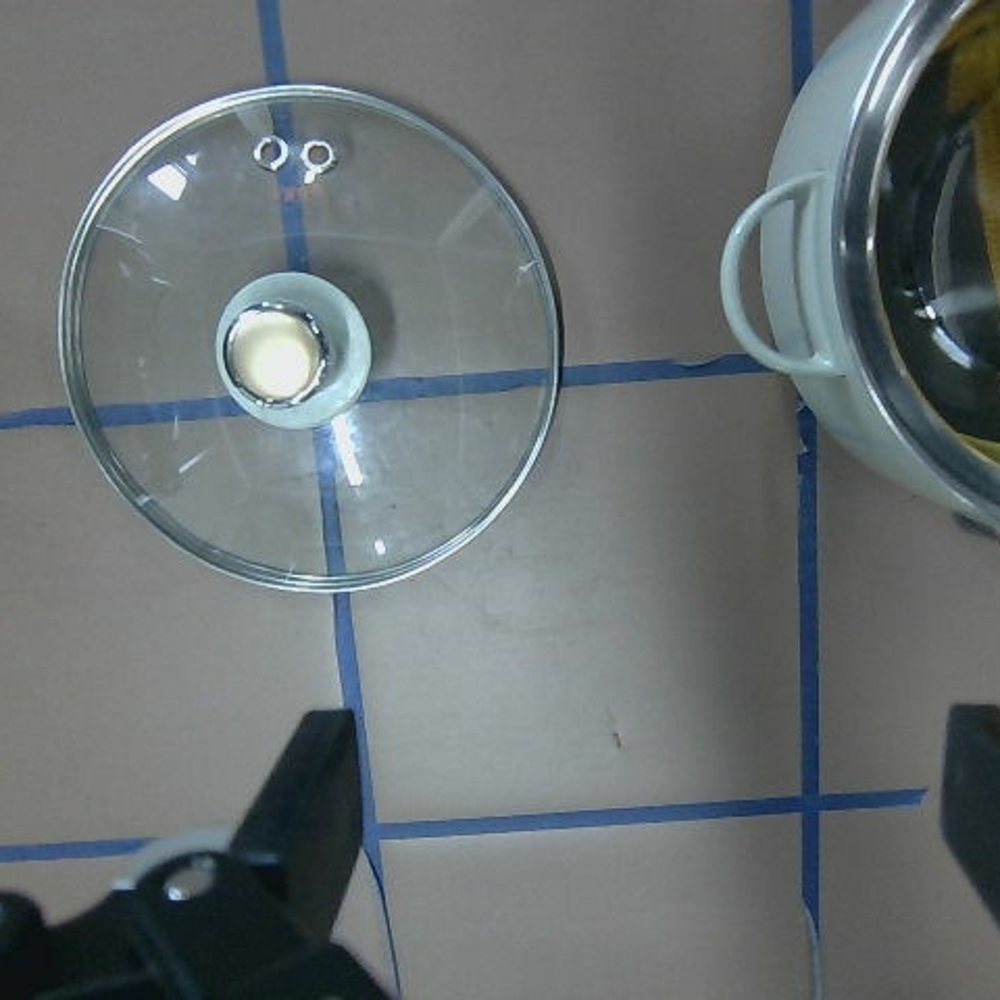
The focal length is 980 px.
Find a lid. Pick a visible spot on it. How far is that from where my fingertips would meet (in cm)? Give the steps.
Where the fingertips would meet: pixel (649, 733), depth ~ 15.9 cm
Lid: pixel (309, 328), depth ~ 40.7 cm
Ahead = object depth - fingertip depth = 40.7 - 15.9 = 24.8 cm
Right of the fingertips ~ -12.4 cm
Down from the fingertips ~ -10.9 cm
Total distance = sqrt(ahead**2 + right**2 + down**2) = sqrt(24.8**2 + (-12.4)**2 + (-10.9)**2) = 29.8 cm
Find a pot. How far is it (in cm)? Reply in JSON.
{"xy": [851, 219], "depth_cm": 33.2}
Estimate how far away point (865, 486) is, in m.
0.484
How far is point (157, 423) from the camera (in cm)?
47.4
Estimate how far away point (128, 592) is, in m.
0.493
